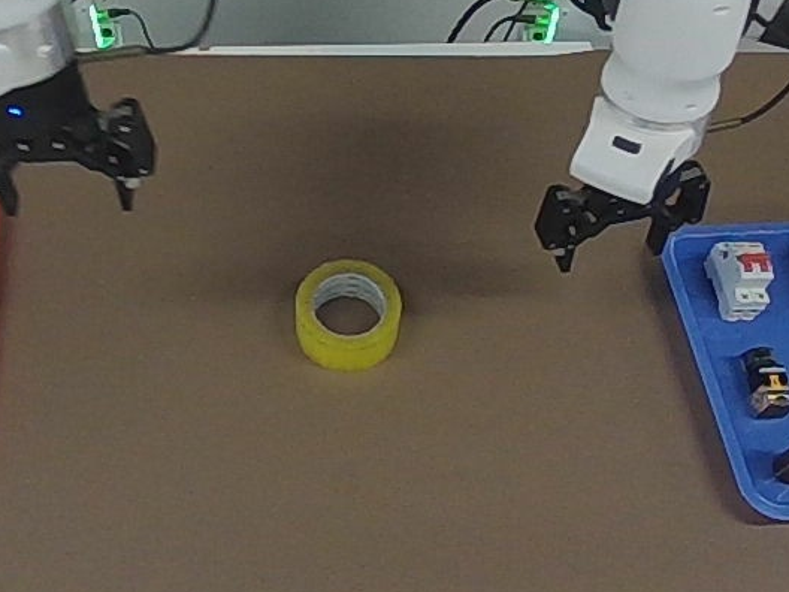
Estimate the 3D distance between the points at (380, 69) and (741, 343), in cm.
56.4
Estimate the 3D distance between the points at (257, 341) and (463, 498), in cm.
26.9
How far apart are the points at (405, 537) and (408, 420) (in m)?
0.119
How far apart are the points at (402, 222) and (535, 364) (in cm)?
22.9
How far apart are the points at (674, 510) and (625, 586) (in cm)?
9.4
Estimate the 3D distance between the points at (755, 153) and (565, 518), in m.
0.555
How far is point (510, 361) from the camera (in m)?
0.978
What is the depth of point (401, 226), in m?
1.080
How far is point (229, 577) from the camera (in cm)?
84.0
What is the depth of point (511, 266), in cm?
104.9
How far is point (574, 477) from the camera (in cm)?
90.4
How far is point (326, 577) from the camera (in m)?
0.844
